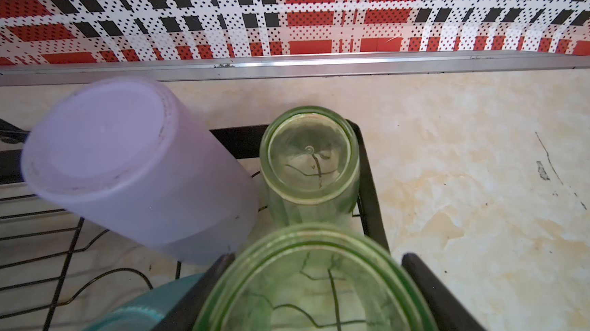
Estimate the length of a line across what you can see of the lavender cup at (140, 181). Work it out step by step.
Real span: about 6.6 cm
Opposite edges: (116, 232), (179, 100)
Apparent span = sqrt((179 - 116)^2 + (232 - 100)^2) = 146 px
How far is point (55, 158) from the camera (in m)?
0.092
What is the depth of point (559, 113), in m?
0.307
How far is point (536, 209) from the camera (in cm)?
24.7
